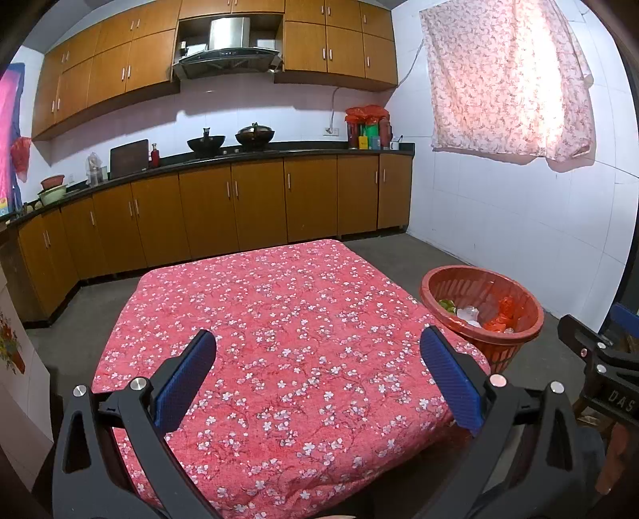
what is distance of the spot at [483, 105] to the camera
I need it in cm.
111.0 centimeters.

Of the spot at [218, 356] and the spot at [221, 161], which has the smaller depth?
The spot at [218, 356].

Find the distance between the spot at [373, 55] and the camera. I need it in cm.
166.2 centimeters.

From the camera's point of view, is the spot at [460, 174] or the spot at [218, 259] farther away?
The spot at [460, 174].

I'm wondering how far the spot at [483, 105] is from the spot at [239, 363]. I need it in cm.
184.3 centimeters.

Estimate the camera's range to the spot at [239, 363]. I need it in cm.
28.6 centimeters.

